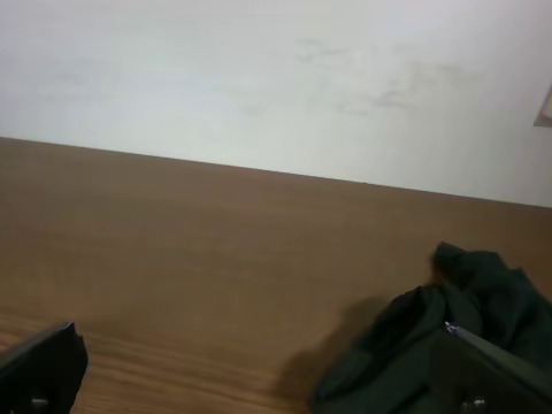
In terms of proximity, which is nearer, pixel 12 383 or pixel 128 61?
pixel 12 383

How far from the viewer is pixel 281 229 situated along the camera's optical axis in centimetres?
47.3

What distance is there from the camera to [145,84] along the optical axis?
1.905ft

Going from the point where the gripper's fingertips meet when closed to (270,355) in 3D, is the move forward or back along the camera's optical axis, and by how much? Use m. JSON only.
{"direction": "forward", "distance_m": 0.207}

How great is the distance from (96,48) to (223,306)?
46.3 cm

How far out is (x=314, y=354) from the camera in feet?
1.012

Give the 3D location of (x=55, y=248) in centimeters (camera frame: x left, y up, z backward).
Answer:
(23.7, -4.5, -38.7)

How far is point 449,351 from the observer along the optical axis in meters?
0.089

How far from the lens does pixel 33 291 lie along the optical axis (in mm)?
330

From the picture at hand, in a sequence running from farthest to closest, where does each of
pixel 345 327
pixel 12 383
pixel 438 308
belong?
pixel 345 327 → pixel 438 308 → pixel 12 383

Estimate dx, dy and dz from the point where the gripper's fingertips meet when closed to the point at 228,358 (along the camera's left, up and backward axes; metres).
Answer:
(0.032, -0.085, -0.200)

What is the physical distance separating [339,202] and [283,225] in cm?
11.6

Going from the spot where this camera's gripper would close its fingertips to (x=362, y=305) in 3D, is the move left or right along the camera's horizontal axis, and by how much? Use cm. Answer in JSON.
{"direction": "right", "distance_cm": 8.9}

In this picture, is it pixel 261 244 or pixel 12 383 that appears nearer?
pixel 12 383

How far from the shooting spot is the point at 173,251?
0.408 m

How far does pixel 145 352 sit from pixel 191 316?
0.166ft

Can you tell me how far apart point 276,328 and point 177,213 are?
0.723 feet

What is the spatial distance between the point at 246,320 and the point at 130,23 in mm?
470

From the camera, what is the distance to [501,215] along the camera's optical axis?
1.897ft

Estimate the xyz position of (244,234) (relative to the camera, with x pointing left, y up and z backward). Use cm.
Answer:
(3.9, -3.3, -45.5)

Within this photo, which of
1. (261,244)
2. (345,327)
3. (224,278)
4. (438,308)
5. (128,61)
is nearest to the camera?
(438,308)

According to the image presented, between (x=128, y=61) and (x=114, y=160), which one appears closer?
(x=128, y=61)

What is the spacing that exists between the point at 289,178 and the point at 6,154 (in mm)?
463

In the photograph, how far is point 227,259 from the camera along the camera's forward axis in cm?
40.7

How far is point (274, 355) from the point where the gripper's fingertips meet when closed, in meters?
0.225

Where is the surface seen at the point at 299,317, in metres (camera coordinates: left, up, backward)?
(-0.021, -0.101, -0.343)

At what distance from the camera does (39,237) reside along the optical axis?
402mm
